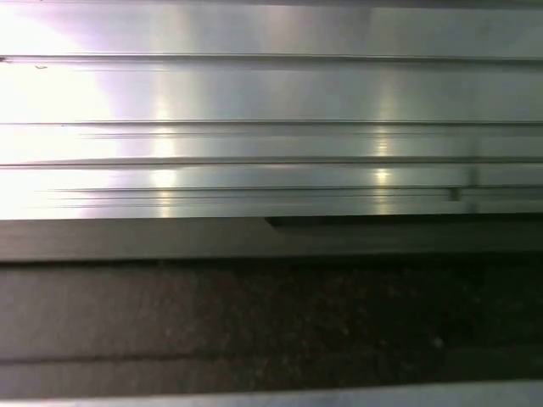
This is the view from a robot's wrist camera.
Query: Tell me how far into the scene the spot at pixel (49, 62) sits, measured from the camera. Use millimetres. Leave out the unit.
Result: 194
Query: So how far away from us is the spot at pixel (448, 116) in this picture? Use millimetres. Leave out the unit.
Result: 220
Query: Depth estimate for the spot at pixel (25, 82), please. Use millimetres. Leave out the unit.
Result: 194
Query: The spot at pixel (506, 27): more than 100 millimetres from the lens or not? (yes/no)
Result: yes
